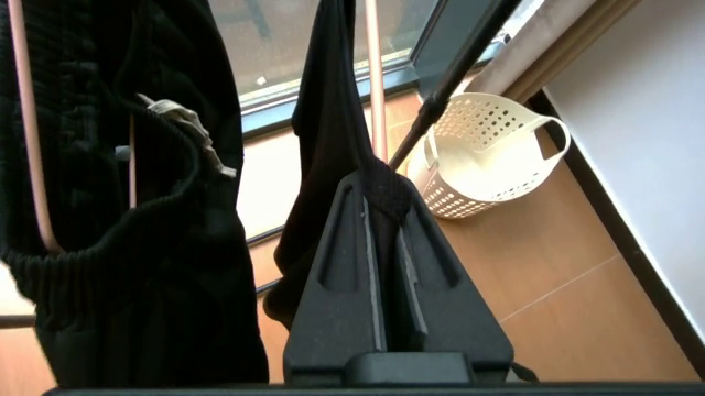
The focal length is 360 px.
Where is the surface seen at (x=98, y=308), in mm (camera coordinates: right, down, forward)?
(-111, 49, 157)

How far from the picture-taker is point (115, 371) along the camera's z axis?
170mm

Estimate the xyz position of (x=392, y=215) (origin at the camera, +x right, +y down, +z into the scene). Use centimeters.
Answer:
(1.2, 0.5, 10.0)

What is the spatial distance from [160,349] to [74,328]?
51 mm

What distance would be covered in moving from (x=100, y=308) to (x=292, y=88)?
1250 millimetres

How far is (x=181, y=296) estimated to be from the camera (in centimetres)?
21.4

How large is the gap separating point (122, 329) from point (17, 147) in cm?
9.7

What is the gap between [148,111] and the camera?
0.239 metres

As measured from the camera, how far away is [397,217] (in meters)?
0.100

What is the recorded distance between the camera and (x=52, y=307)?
144 mm

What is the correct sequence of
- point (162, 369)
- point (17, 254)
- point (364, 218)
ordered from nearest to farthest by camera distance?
point (364, 218) → point (17, 254) → point (162, 369)

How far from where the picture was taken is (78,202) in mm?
185

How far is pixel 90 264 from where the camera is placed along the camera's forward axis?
0.482ft

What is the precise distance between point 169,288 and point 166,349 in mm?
33

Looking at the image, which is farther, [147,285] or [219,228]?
[219,228]

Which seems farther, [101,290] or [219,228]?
[219,228]

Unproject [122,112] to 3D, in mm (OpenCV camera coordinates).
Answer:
(-150, -57, 235)

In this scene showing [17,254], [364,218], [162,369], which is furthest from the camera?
[162,369]

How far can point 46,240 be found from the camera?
0.149 metres

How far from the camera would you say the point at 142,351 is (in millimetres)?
185

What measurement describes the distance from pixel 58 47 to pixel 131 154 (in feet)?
0.230

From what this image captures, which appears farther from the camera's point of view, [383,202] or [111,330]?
[111,330]

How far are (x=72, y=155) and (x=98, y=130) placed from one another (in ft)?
0.085
